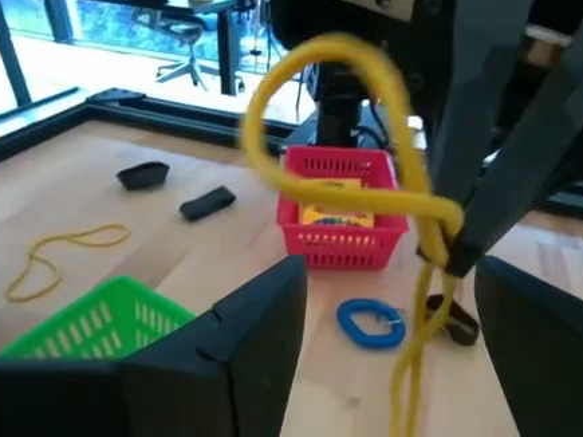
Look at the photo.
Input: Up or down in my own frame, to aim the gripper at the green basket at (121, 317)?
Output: down
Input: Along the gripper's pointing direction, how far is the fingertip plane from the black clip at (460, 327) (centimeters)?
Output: around 19.0 centimeters
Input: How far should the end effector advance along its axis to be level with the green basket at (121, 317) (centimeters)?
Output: around 15.2 centimeters
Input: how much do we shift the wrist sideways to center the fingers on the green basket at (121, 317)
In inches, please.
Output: left: 6.6 inches
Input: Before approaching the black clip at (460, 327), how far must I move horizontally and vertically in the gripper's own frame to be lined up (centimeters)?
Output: right: 7.6 centimeters, down: 15.6 centimeters
